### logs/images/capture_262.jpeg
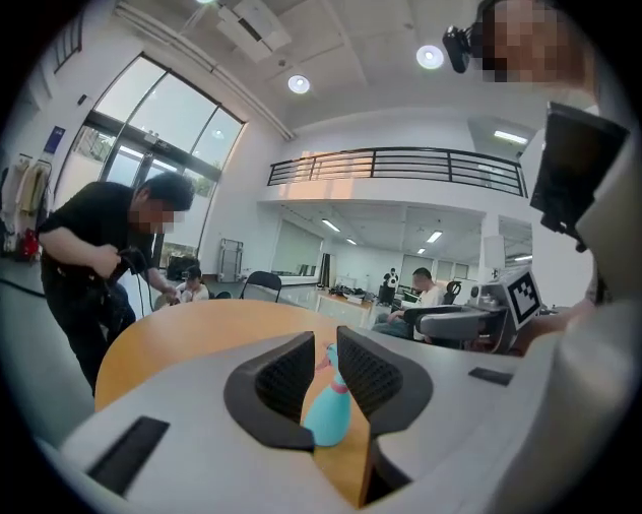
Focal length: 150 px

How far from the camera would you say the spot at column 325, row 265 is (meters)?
7.72 m

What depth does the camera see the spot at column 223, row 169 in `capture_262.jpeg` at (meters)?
3.18 m

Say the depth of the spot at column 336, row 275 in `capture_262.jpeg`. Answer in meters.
7.85 m

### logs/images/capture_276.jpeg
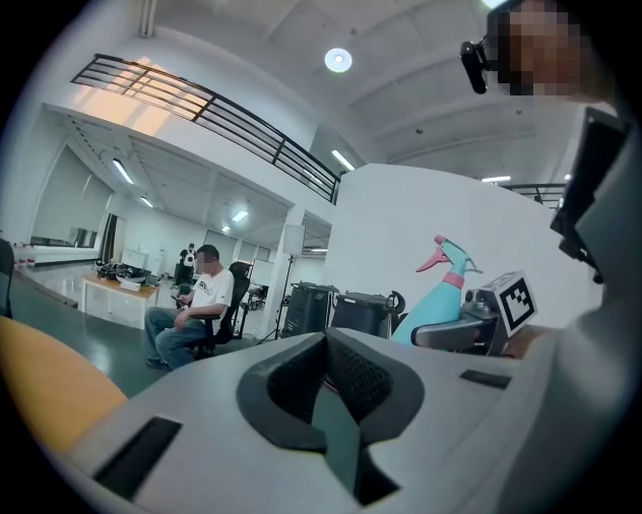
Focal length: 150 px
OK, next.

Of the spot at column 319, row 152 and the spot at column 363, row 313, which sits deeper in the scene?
the spot at column 319, row 152

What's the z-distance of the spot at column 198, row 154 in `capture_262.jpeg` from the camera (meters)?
2.62 m

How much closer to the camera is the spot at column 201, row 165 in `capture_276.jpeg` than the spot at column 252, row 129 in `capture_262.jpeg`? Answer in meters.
1.33 m

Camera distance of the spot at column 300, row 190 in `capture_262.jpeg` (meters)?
3.34 m

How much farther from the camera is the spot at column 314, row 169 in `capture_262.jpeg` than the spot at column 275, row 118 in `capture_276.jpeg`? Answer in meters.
1.09 m

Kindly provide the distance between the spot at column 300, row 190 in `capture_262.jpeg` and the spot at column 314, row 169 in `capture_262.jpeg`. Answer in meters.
0.73 m

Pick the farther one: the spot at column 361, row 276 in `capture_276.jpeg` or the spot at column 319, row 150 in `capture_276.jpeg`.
the spot at column 319, row 150 in `capture_276.jpeg`

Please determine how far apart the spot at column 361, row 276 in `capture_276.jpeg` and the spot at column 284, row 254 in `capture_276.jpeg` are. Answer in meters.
1.28 m

